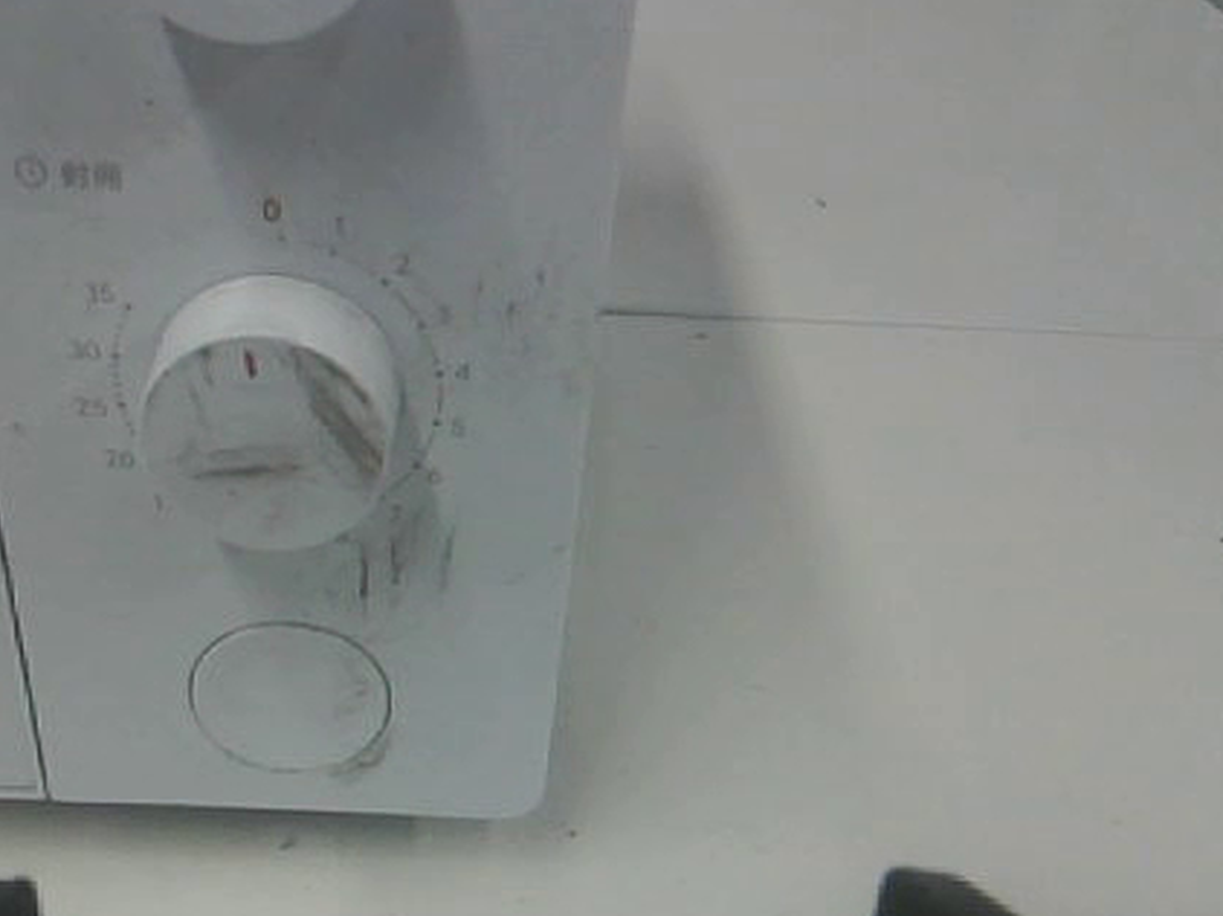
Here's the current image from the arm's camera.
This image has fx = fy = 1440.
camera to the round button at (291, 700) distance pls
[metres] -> Roughly 0.255 metres
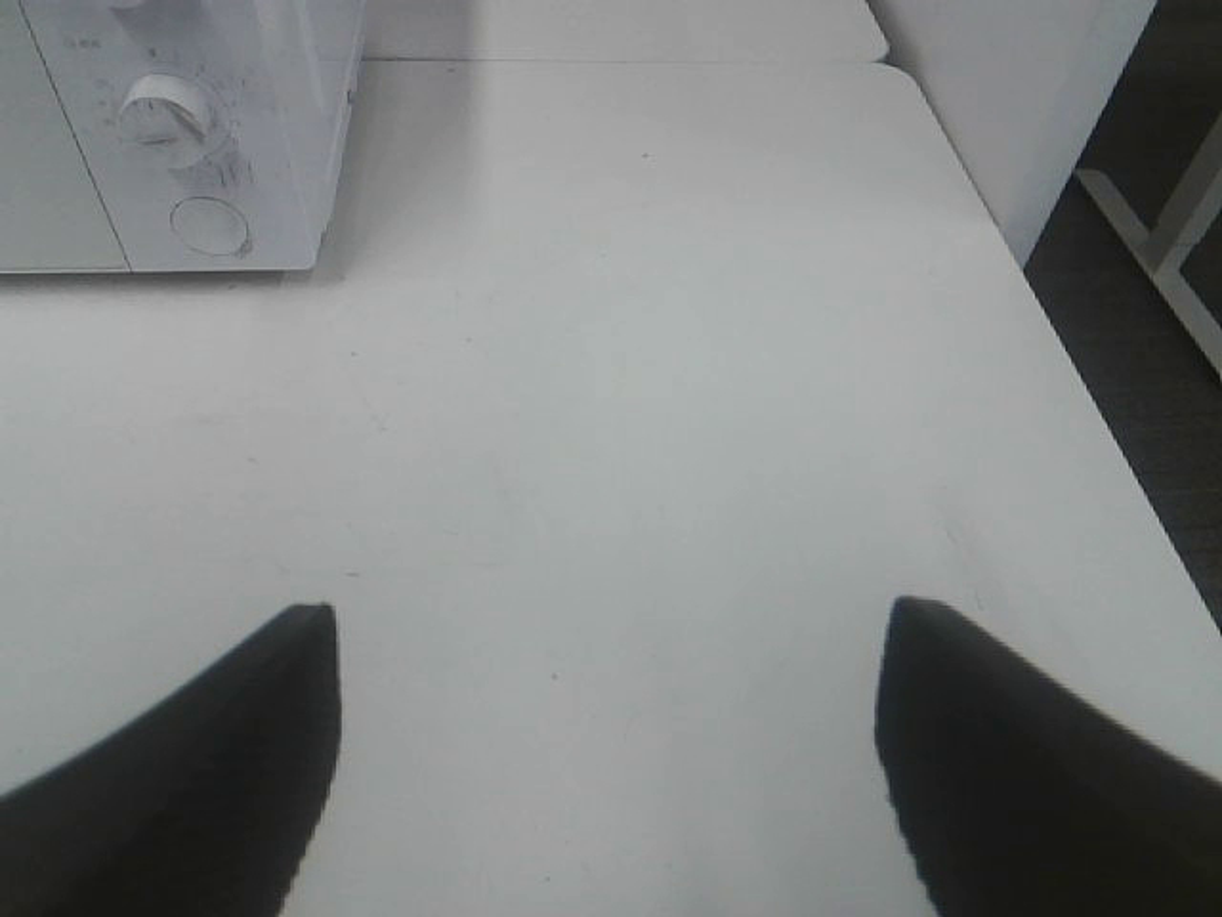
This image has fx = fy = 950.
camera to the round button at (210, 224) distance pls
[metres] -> Roughly 0.475 metres
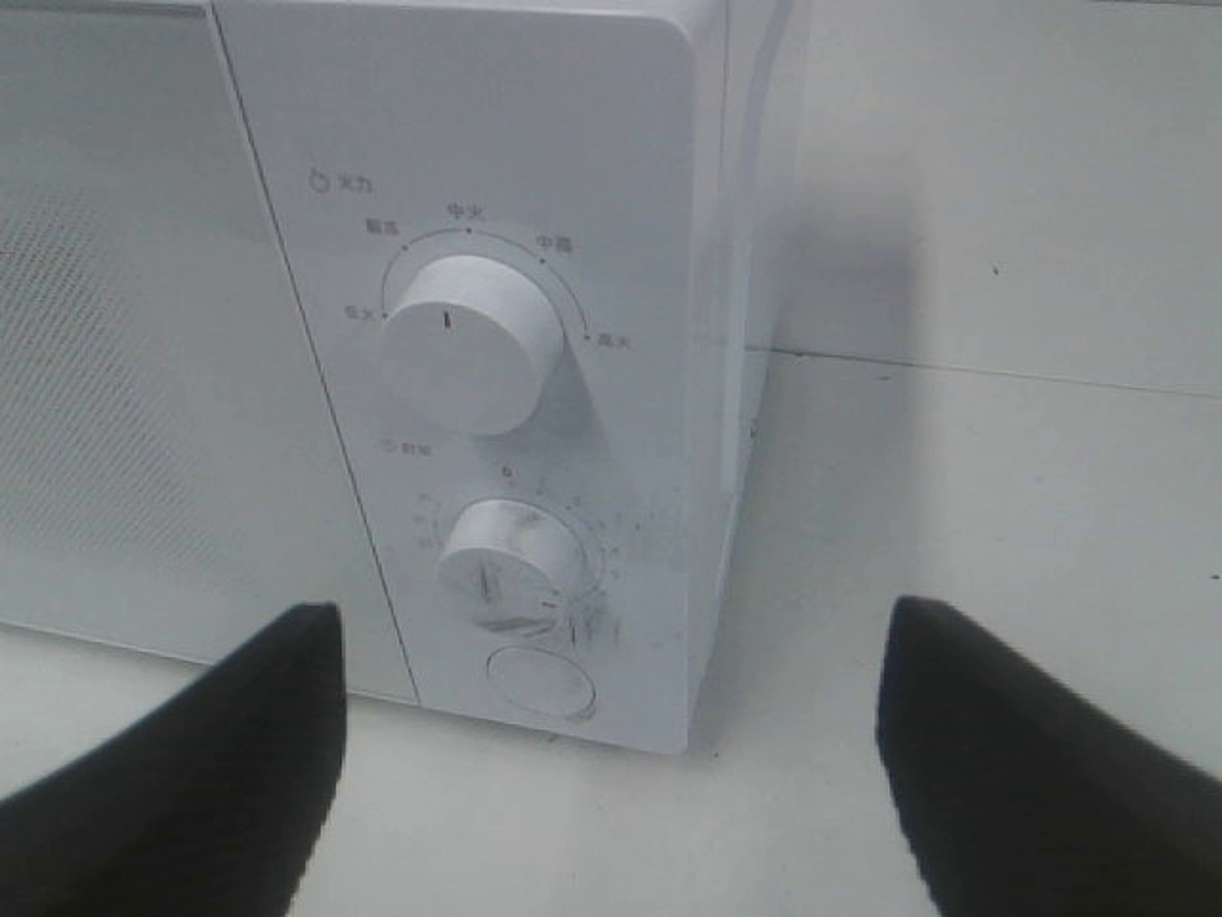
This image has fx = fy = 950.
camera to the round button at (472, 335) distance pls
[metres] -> Roughly 0.194 metres
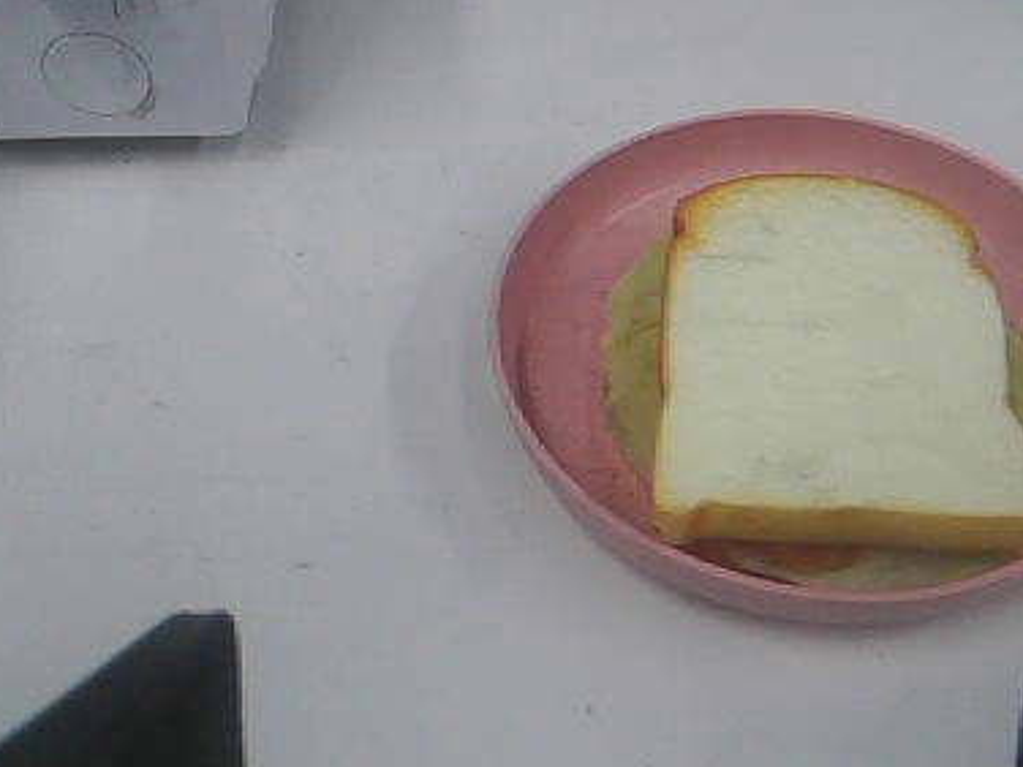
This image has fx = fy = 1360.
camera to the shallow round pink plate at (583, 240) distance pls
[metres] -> Roughly 0.481 metres
